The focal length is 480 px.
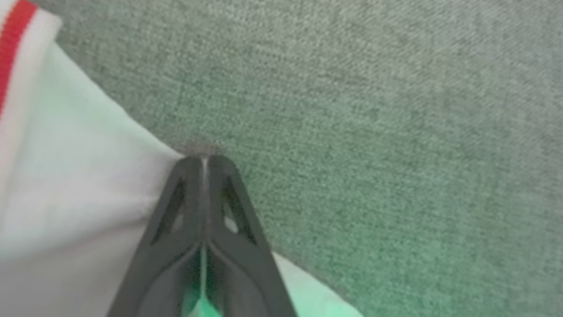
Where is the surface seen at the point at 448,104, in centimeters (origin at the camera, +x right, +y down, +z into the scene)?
(3.9, -1.3, 12.1)

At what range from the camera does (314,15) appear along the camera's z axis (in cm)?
10.8

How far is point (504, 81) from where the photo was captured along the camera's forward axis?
0.126m

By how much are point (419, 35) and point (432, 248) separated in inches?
1.94

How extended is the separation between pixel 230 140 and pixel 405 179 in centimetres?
4.2

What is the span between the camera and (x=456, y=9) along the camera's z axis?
0.121 meters

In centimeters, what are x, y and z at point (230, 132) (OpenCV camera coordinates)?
(-1.1, -0.5, 10.2)

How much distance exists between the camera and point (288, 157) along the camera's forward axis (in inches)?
4.20

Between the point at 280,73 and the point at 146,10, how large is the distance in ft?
0.106

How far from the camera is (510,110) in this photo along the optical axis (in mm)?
127

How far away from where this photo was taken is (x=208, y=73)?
0.099 meters

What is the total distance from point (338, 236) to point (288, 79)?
1.41 inches

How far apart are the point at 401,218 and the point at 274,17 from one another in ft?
0.175

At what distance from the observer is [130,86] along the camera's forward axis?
0.093 meters

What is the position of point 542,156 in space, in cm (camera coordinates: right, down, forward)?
(6.3, -0.1, 13.1)

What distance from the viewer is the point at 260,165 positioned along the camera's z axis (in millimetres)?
104

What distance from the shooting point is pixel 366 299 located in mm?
113
